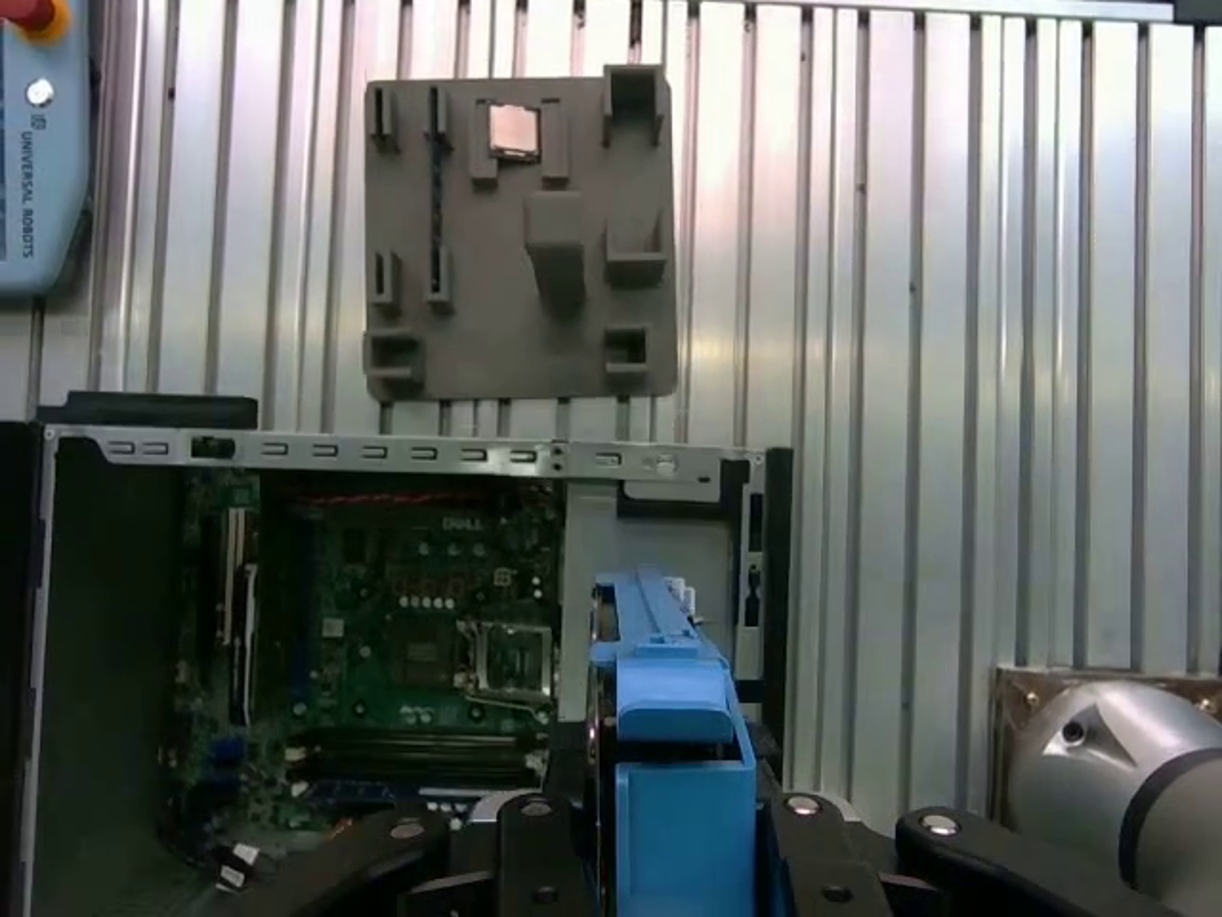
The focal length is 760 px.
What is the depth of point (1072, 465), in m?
0.52
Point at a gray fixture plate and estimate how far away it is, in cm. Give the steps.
Position in the image: (541, 297)
Edge pixels: (513, 79), (521, 396)
Size in pixels = sqrt((521 - 513)**2 + (396 - 79)**2) = 317 px
Physical size ~ 21.7 cm
Depth = focal length * physical size / size in pixels = 760 * 21.7 / 317 = 52.0 cm
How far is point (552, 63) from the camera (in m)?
0.52
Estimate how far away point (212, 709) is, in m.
0.48
